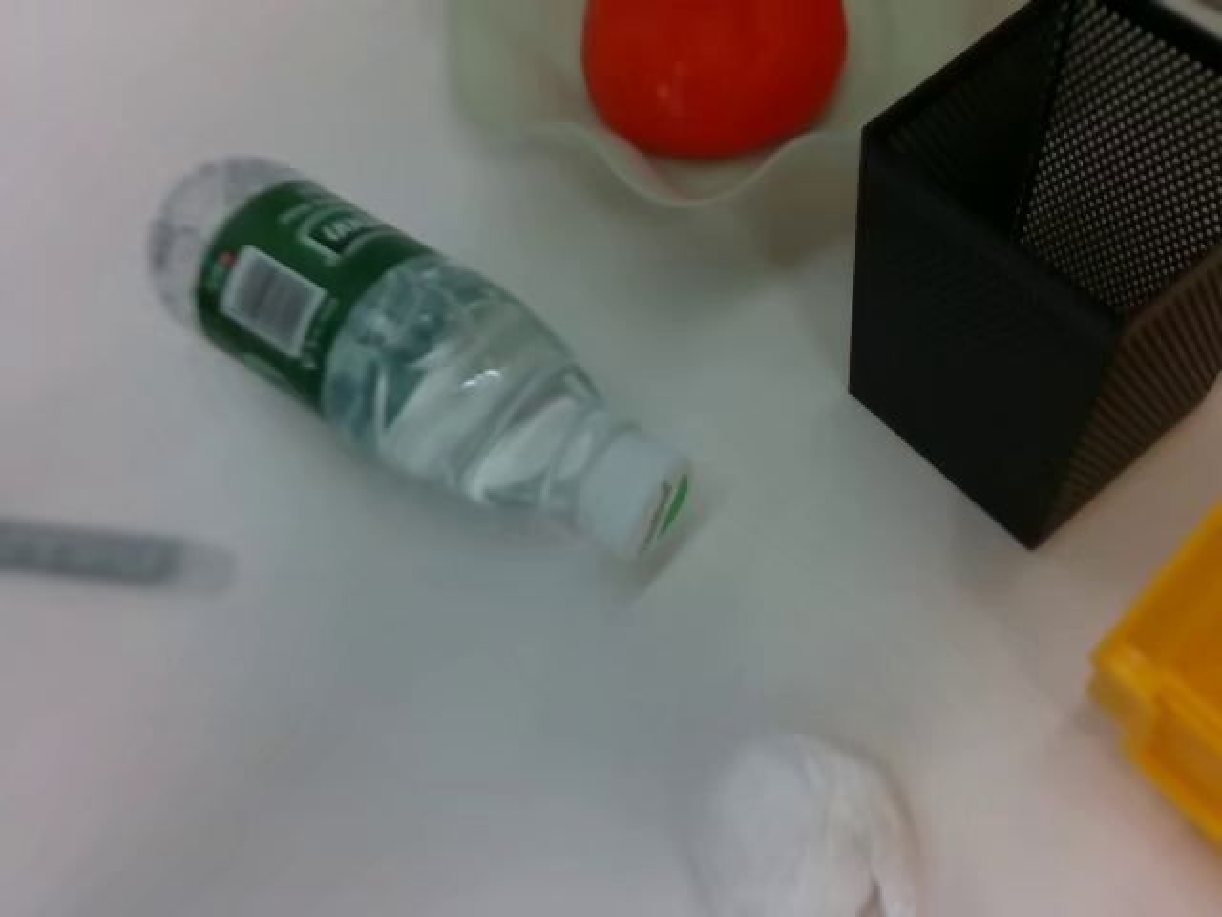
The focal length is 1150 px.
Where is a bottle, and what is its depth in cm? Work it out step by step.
Pixel: (442, 383)
Edges: (368, 453), (470, 269)
Size in the image = √((470 - 368)² + (453 - 269)²) = 210 px
Physical size ≈ 5.9 cm
Distance = focal length × physical size / size in the image = 1150 × 5.9 / 210 = 32.3 cm
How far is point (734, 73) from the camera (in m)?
0.360
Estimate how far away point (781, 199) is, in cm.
38.6
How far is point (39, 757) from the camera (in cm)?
32.9
